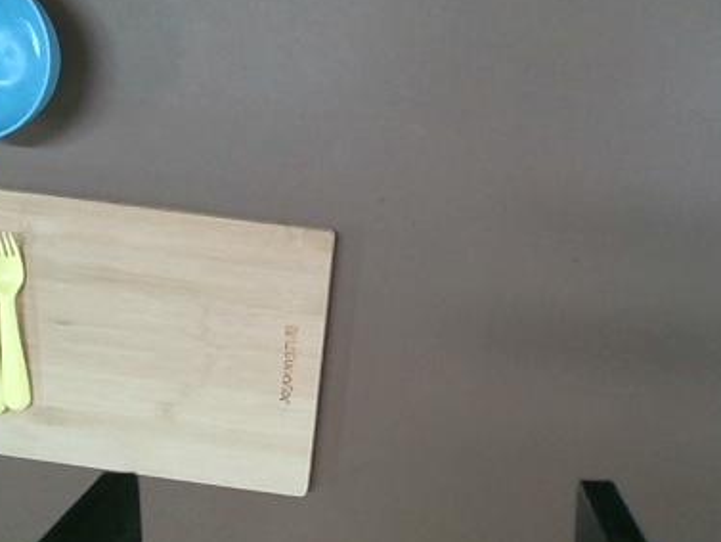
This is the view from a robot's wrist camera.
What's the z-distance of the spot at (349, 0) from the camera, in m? The spot at (349, 0) sits about 0.585 meters away.
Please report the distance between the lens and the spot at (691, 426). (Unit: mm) Somewhere near 631 millimeters.
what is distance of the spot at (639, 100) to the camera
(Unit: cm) 58.0 centimeters or so.
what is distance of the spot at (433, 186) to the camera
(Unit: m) Approximately 0.610 meters.
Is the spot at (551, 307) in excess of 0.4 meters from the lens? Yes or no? Yes
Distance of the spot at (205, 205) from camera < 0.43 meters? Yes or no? No
